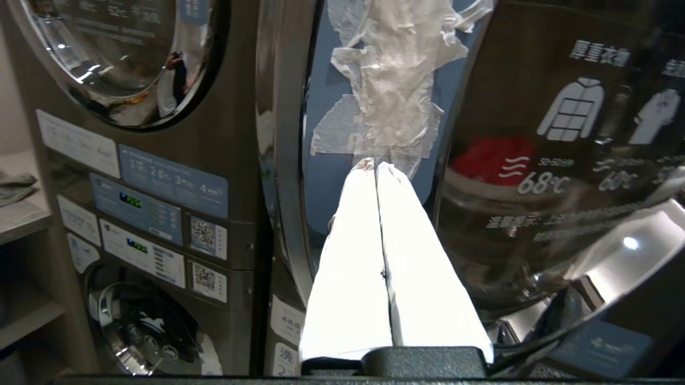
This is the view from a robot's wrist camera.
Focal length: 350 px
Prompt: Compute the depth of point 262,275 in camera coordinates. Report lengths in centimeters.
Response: 83.3 centimeters

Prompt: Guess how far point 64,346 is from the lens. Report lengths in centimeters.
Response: 140.6 centimeters

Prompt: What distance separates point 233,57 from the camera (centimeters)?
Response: 58.6 centimeters

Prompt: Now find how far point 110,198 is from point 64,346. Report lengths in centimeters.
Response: 98.9 centimeters

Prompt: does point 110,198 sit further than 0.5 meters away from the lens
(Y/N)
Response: Y

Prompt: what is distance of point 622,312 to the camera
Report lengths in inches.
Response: 19.2 inches

